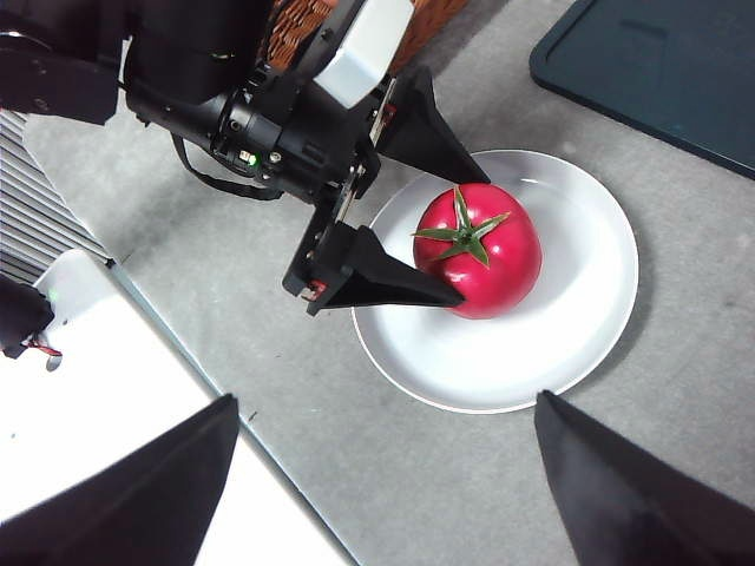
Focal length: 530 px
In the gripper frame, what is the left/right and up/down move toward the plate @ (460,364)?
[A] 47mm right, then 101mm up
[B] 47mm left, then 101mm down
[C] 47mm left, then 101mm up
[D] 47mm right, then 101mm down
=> D
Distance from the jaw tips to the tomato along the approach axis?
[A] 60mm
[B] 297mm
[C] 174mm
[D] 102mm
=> C
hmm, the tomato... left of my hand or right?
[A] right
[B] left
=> A
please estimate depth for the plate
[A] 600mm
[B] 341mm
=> B
